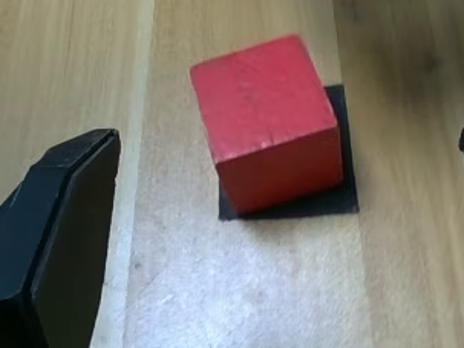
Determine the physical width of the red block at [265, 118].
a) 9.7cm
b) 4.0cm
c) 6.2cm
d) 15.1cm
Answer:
b
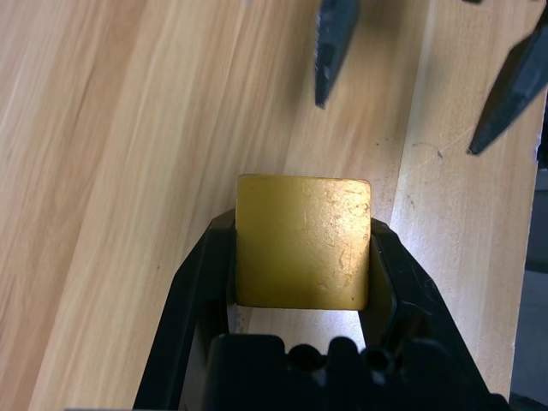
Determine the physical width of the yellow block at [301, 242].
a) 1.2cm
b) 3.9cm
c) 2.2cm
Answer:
b
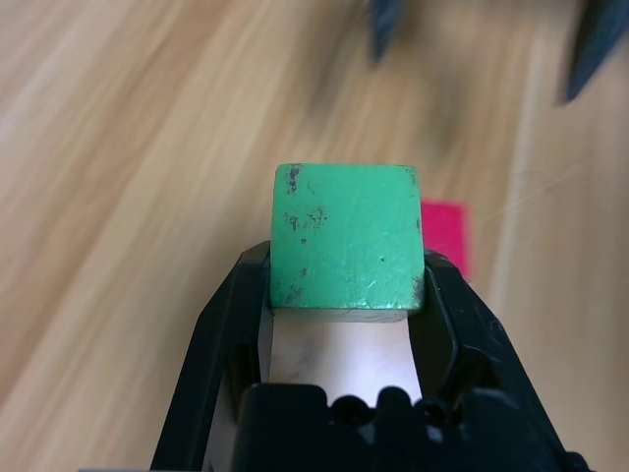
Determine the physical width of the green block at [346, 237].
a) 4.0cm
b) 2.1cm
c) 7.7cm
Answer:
a
